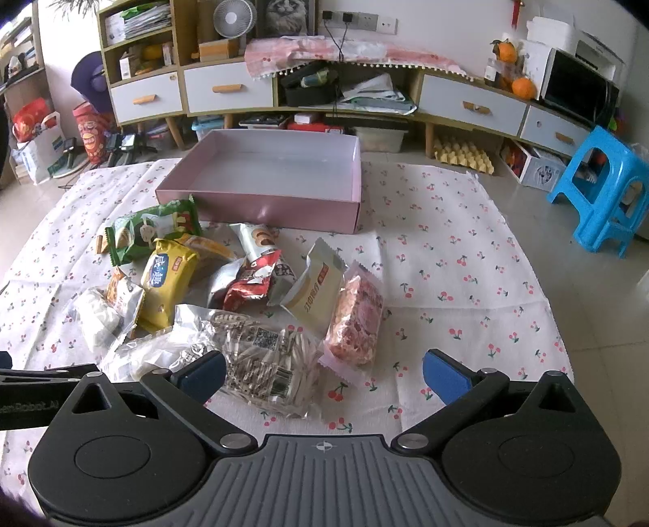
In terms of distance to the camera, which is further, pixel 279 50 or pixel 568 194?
pixel 568 194

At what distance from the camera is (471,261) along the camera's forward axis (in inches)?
12.92

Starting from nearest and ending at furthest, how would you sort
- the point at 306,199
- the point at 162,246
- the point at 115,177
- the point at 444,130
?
the point at 162,246 → the point at 306,199 → the point at 115,177 → the point at 444,130

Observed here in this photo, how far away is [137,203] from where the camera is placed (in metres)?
0.383

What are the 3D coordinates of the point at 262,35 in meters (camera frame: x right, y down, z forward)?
(-0.270, -1.051, 0.965)

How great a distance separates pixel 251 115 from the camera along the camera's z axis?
3.537ft

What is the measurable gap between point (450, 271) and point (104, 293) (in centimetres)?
38.3

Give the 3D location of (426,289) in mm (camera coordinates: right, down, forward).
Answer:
(104, 10, 300)

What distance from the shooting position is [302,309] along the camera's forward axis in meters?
0.239

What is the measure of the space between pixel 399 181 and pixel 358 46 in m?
0.817

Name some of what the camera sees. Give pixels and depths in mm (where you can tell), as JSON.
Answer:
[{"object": "cream packet", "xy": [320, 288], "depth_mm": 259}, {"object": "pink packet", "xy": [357, 320], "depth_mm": 233}, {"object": "blue stool", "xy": [604, 190]}]

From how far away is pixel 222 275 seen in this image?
0.258 meters

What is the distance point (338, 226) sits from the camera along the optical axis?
13.50 inches

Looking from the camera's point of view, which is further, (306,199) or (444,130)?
(444,130)

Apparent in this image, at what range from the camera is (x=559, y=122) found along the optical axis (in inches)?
34.60

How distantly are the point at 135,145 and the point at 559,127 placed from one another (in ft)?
6.150

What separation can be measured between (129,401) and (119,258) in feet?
0.922

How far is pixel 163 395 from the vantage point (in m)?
0.070
